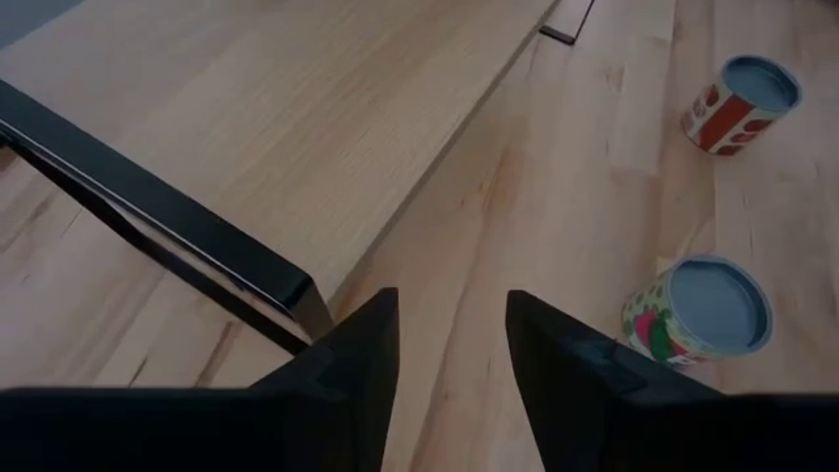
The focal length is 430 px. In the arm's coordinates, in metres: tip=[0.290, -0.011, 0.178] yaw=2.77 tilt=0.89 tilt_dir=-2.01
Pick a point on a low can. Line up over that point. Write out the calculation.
Low can: at (698, 319)
Where the gripper would land: (416, 420)
Error right in the picture ≈ 0.169 m
Error up in the picture ≈ 0.050 m
Picture right, in the arm's axes = (cos(yaw), sin(yaw)) = (cos(2.77), sin(2.77)) = (-0.932, 0.363)
Picture up, in the arm's axes = (-sin(yaw), cos(yaw)) = (-0.363, -0.932)
Move = error right × picture right + error up × picture up = 0.169 × (-0.932, 0.363) + 0.050 × (-0.363, -0.932) = (-0.176, 0.015) m
New position = tip + move = (0.290, -0.011) + (-0.176, 0.015) = (0.114, 0.004) m
Distance to move = √((-0.176)² + 0.015²) = 0.177 m
Already lined up (within 0.02 m)? 0.177 ≥ 0.02, so no
